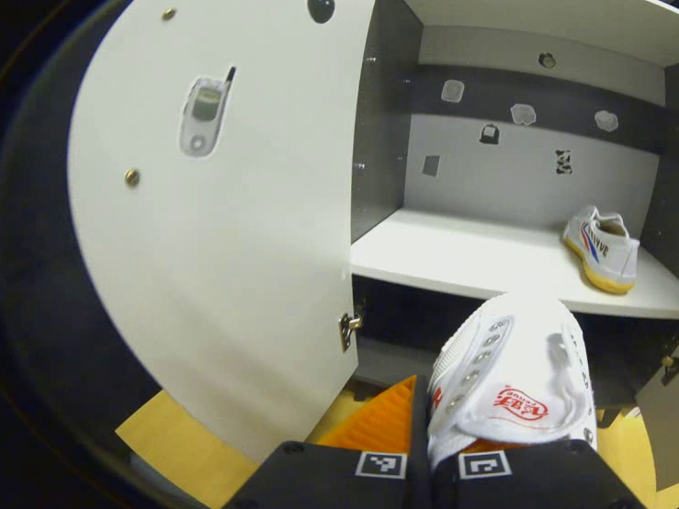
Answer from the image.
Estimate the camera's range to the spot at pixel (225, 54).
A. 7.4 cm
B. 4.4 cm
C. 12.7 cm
C
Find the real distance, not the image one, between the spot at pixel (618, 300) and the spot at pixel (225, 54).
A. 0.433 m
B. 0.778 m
A
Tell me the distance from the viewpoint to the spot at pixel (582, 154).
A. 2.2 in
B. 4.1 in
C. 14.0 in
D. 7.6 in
C
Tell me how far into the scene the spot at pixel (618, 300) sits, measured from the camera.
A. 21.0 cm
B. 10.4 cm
A
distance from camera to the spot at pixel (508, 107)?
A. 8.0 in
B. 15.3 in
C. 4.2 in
B
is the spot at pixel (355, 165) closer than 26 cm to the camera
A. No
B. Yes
A
